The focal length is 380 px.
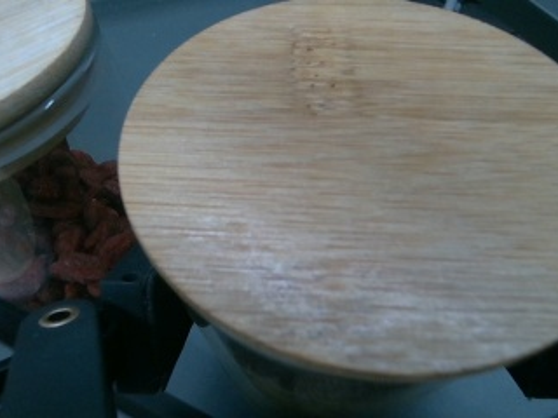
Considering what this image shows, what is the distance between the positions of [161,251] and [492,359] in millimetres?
50

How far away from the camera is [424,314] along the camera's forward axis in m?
0.053

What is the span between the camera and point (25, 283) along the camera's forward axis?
0.102 metres

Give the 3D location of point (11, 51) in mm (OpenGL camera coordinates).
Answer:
(-48, 29, -70)

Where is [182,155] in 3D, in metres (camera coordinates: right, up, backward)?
(-0.017, 0.010, -0.069)

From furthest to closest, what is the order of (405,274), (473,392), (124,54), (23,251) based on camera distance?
(124,54), (473,392), (23,251), (405,274)

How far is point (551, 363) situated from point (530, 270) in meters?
0.032

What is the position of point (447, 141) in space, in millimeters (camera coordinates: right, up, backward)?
(32, 13, -70)

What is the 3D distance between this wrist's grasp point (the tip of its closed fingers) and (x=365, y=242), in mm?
53

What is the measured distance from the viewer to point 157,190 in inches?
2.55

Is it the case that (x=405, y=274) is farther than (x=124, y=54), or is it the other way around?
(x=124, y=54)

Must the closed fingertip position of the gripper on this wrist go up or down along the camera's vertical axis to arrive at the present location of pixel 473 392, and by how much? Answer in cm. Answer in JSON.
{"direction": "down", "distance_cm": 5.0}

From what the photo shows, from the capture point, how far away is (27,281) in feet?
0.334

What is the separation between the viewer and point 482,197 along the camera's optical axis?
64mm

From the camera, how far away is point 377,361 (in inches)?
1.97

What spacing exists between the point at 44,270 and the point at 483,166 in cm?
10.7

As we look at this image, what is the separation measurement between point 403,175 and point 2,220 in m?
0.082

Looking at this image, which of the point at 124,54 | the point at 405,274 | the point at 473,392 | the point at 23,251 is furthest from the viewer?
the point at 124,54

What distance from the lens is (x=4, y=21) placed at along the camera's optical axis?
0.251 ft

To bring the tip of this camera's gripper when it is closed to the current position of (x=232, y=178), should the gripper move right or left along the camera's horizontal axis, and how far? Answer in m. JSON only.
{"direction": "left", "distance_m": 0.022}

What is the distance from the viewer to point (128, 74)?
8.03 inches

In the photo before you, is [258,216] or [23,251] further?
[23,251]

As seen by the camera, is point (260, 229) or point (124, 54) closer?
point (260, 229)

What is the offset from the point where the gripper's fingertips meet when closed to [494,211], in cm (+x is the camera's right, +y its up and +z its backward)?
(2.2, 0.6, 5.0)

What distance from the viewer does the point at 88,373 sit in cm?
6.1

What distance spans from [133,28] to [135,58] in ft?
0.097
